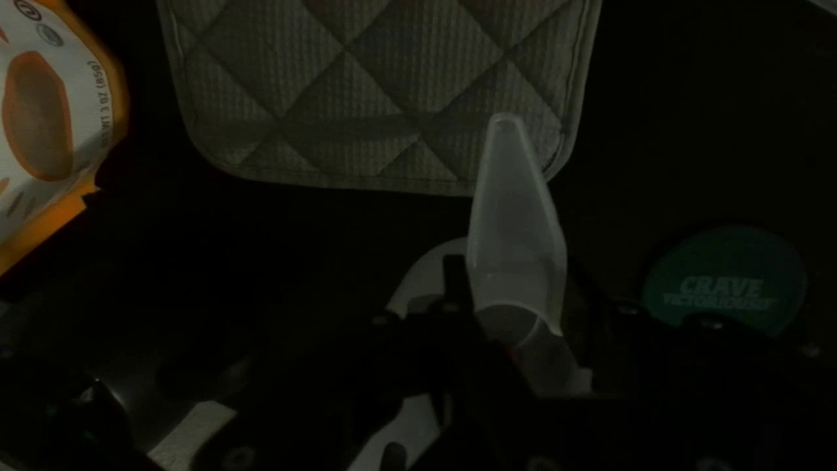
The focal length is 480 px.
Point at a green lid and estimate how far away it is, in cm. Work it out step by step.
Location: (726, 281)
Edges: (648, 268), (806, 285)
Span in the image = sqrt((806 - 648)**2 + (285 - 268)**2) = 159 px
True span ~ 8.6 cm
Depth = focal length * true span / span in the image = 480 * 8.6 / 159 = 26.0 cm
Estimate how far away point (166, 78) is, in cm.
26.0
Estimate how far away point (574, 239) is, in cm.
27.2
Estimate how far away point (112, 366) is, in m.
0.221
